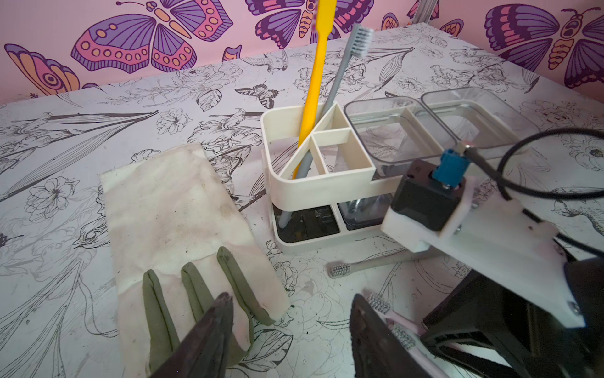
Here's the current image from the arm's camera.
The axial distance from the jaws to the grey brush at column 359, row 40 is 13 cm.
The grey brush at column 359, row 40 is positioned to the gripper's right.
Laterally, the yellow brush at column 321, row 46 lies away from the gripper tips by 2 cm to the right.
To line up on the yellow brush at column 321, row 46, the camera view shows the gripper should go up.
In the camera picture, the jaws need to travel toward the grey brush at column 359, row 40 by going up.
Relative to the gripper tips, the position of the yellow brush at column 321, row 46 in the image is higher.
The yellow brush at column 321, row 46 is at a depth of 16 cm.
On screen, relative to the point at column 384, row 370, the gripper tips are higher.
